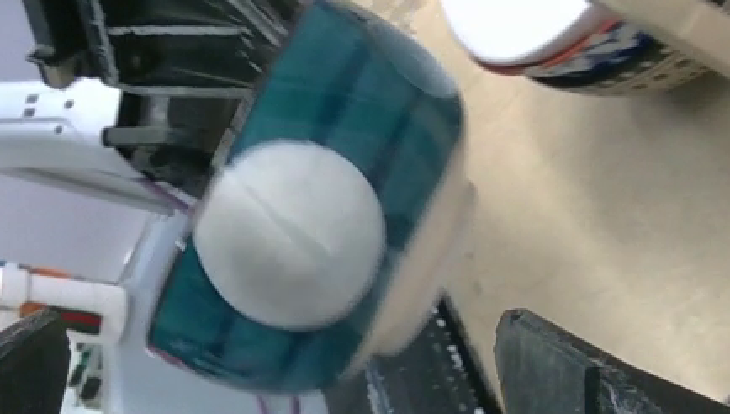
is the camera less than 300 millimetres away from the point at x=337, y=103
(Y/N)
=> Y.
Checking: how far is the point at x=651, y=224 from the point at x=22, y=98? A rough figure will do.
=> 385 millimetres.
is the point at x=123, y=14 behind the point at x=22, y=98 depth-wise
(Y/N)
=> N.
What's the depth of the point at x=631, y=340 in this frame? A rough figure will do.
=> 291 millimetres.
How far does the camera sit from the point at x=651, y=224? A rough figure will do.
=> 296 millimetres.
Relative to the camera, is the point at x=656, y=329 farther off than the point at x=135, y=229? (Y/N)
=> N.
